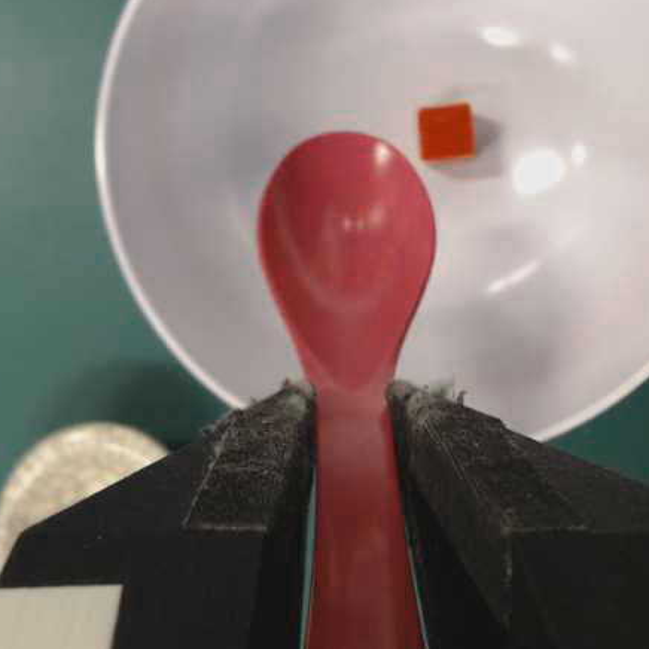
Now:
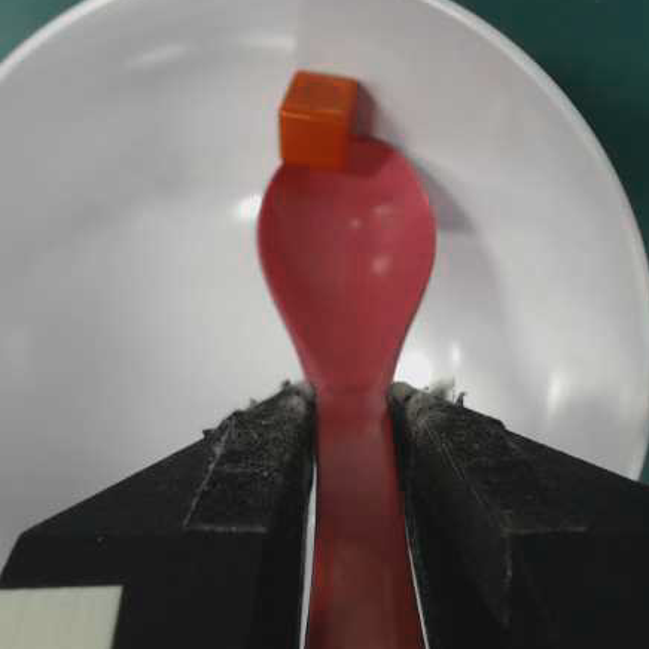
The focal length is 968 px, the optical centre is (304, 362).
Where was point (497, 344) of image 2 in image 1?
[585, 190]
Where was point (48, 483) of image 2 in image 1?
[185, 234]
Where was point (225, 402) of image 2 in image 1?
hidden
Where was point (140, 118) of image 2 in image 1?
out of view
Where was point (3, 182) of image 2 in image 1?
out of view
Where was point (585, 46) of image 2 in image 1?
out of view
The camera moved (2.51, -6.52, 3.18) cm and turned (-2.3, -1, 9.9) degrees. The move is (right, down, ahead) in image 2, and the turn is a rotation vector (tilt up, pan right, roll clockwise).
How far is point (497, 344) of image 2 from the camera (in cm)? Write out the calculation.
In image 1: (585, 190)
Lens distortion: small
With the camera's turn undone = (585, 190) rotated by (2.3, 1, -9.9) degrees = (568, 101)
Shift in y = 101 - 344 = -243 px
Pixels from centre = 101 - 362 = -261 px
Depth = (focal length * move down - pixels from centre * move ahead) / shift = (968 * (-6.52) - (-261) * 3.18) / (-243) = (-6311.36 - (-829.98)) / (-243) = -5481.38 / (-243) = 22.6 cm
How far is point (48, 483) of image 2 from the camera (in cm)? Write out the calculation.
In image 1: (185, 234)
Lens distortion: small
With the camera's turn undone = (185, 234) rotated by (2.3, 1, -9.9) degrees = (178, 216)
Shift in y = 216 - 483 = -267 px
Pixels from centre = 216 - 362 = -146 px
Depth = (focal length * move down - pixels from centre * move ahead) / shift = (968 * (-6.52) - (-146) * 3.18) / (-267) = (-6311.36 - (-464.28)) / (-267) = -5847.08 / (-267) = 21.9 cm
